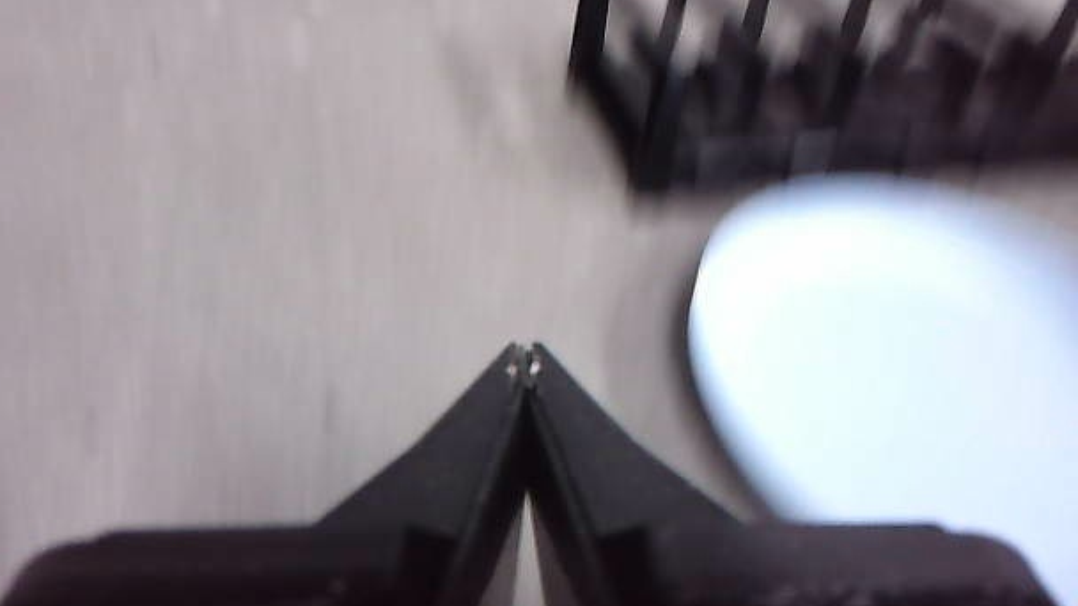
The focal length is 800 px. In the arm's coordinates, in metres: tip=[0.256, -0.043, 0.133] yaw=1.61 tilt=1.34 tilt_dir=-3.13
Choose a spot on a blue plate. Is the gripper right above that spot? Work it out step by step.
Blue plate: at (883, 349)
Going straight down, the gripper lands: below the picture
Offset right in the picture ≈ 0.149 m
Offset up in the picture ≈ 0.130 m
Picture right, in the arm's axes = (cos(yaw), sin(yaw)) = (cos(1.61), sin(1.61)) = (-0.039, 0.999)
Picture up, in the arm's axes = (-sin(yaw), cos(yaw)) = (-0.999, -0.039)
Move = offset right × picture right + offset up × picture up = 0.149 × (-0.039, 0.999) + 0.130 × (-0.999, -0.039) = (-0.136, 0.144) m
Goal = tip + move = (0.256, -0.043) + (-0.136, 0.144) = (0.120, 0.101) m
Distance to move = √((-0.136)² + 0.144²) = 0.198 m
Lined up (within 0.02 m)? 0.198 ≥ 0.02, so no
